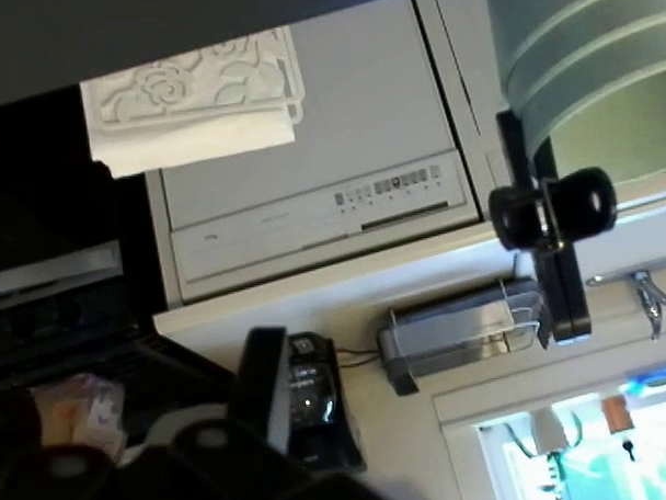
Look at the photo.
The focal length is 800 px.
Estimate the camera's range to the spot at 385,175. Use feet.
5.4 feet, roughly.
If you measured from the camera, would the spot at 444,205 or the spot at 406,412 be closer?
the spot at 444,205
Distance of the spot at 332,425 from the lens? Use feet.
6.6 feet or so.
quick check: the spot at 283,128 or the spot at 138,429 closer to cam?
The spot at 283,128, it seems.
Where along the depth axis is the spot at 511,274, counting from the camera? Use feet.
I'd estimate 5.9 feet.
